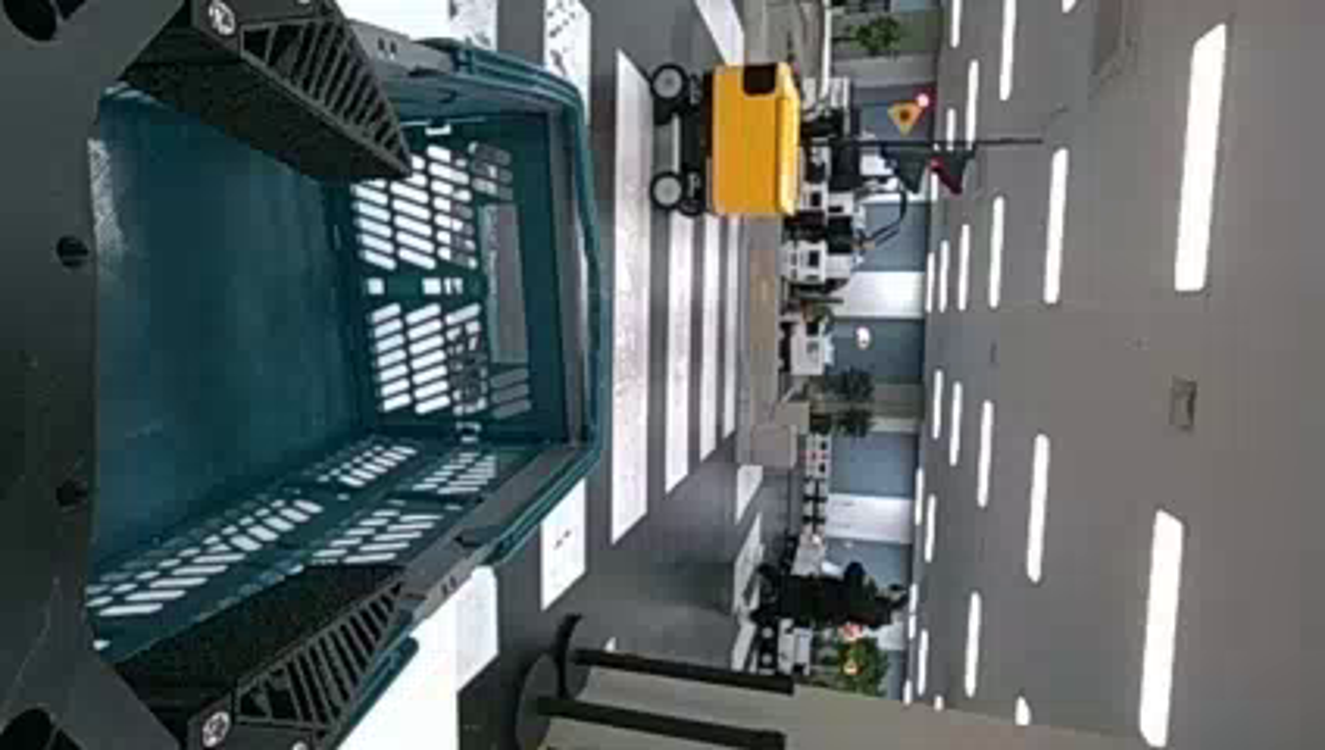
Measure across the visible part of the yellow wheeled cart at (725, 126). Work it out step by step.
True span ≈ 71.2 cm
Edges: (725, 67), (725, 214)
Span in pixels = 214 - 67 = 147 px
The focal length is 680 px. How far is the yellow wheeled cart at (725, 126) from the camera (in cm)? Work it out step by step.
Distance = focal length * true span / span in pixels = 680 * 71.2 / 147 = 329.4 cm
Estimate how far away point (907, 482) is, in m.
13.817
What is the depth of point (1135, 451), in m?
3.926
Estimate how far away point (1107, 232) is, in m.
4.518
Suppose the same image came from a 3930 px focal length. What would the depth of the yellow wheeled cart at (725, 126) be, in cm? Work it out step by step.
Distance = focal length * true span / span in pixels = 3930 * 71.2 / 147 = 1903.5 cm
